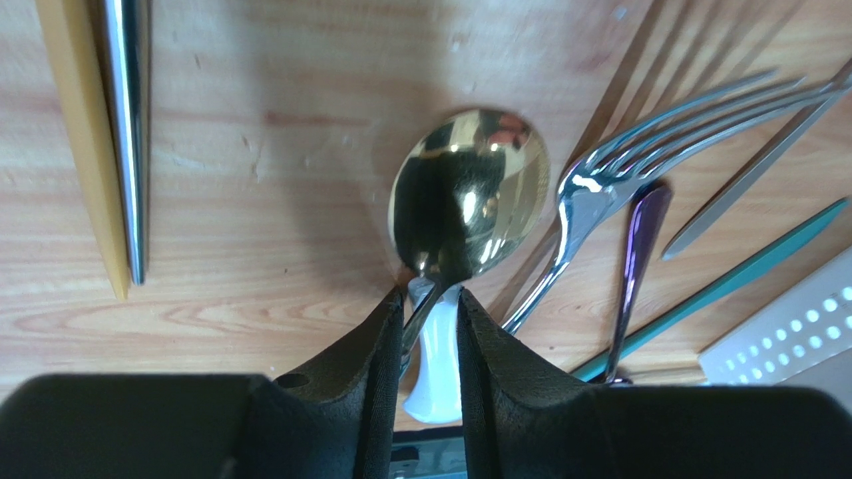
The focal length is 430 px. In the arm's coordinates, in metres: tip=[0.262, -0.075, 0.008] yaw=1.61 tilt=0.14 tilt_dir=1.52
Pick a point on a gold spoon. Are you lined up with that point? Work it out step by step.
Gold spoon: at (468, 193)
Where the gripper would land: (430, 298)
Error right in the image ≈ 0.009 m
Error up in the image ≈ 0.053 m
Image right, in the arm's axes = (cos(yaw), sin(yaw)) = (cos(1.61), sin(1.61)) = (-0.039, 0.999)
Image up, in the arm's axes = (-sin(yaw), cos(yaw)) = (-0.999, -0.039)
Move = error right × image right + error up × image up = 0.009 × (-0.039, 0.999) + 0.053 × (-0.999, -0.039) = (-0.053, 0.007) m
New position = tip + move = (0.262, -0.075) + (-0.053, 0.007) = (0.209, -0.068) m
Distance to move = √((-0.053)² + 0.007²) = 0.053 m
Lined up (within 0.02 m)? 0.053 ≥ 0.02, so no
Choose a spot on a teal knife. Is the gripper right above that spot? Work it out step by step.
Teal knife: at (761, 261)
Where the gripper would land: (430, 298)
Error right in the image ≈ 0.127 m
Error up in the image ≈ -0.002 m
Image right, in the arm's axes = (cos(yaw), sin(yaw)) = (cos(1.61), sin(1.61)) = (-0.039, 0.999)
Image up, in the arm's axes = (-sin(yaw), cos(yaw)) = (-0.999, -0.039)
Move = error right × image right + error up × image up = 0.127 × (-0.039, 0.999) + (-0.002) × (-0.999, -0.039) = (-0.003, 0.127) m
New position = tip + move = (0.262, -0.075) + (-0.003, 0.127) = (0.259, 0.052) m
Distance to move = √((-0.003)² + 0.127²) = 0.127 m
Lined up (within 0.02 m)? 0.127 ≥ 0.02, so no
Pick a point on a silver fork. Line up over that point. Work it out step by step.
Silver fork: at (631, 158)
Where the gripper would land: (430, 298)
Error right in the image ≈ 0.051 m
Error up in the image ≈ 0.057 m
Image right, in the arm's axes = (cos(yaw), sin(yaw)) = (cos(1.61), sin(1.61)) = (-0.039, 0.999)
Image up, in the arm's axes = (-sin(yaw), cos(yaw)) = (-0.999, -0.039)
Move = error right × image right + error up × image up = 0.051 × (-0.039, 0.999) + 0.057 × (-0.999, -0.039) = (-0.059, 0.049) m
New position = tip + move = (0.262, -0.075) + (-0.059, 0.049) = (0.203, -0.026) m
Distance to move = √((-0.059)² + 0.049²) = 0.077 m
Lined up already (within 0.02 m)? 0.077 ≥ 0.02, so no
